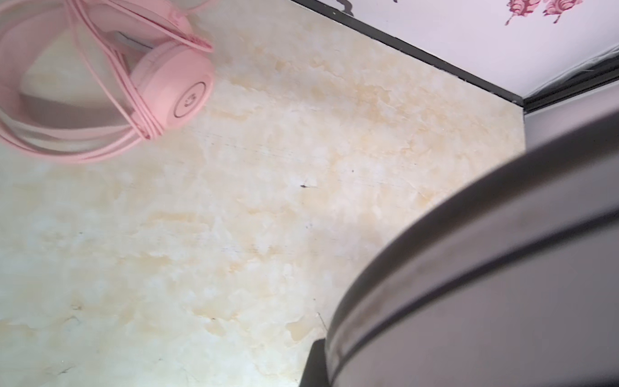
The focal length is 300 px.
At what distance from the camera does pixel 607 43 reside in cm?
57.3

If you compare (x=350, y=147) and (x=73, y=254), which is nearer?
(x=73, y=254)

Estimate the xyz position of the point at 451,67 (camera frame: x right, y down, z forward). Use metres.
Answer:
(0.323, -0.269, 0.657)

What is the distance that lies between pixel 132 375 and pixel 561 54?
3.043ft

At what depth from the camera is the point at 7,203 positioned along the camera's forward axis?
0.348m

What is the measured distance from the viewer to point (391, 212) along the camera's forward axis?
0.529 metres

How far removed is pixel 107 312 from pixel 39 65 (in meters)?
0.273

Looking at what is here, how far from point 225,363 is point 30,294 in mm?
218

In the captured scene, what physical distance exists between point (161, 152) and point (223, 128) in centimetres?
8.4

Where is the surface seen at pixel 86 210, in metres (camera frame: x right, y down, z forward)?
(-0.251, 0.017, 0.372)

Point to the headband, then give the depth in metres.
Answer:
(4, 75), 0.335 metres

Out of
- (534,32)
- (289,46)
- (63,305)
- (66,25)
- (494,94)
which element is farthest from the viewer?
(494,94)

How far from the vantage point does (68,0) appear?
32.9 centimetres

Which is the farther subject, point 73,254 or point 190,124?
point 190,124

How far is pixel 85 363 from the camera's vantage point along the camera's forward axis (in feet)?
1.166

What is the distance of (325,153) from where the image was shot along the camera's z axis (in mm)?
495

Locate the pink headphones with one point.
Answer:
(94,66)

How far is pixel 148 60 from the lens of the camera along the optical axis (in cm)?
32.4

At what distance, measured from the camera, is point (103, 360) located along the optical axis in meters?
0.361
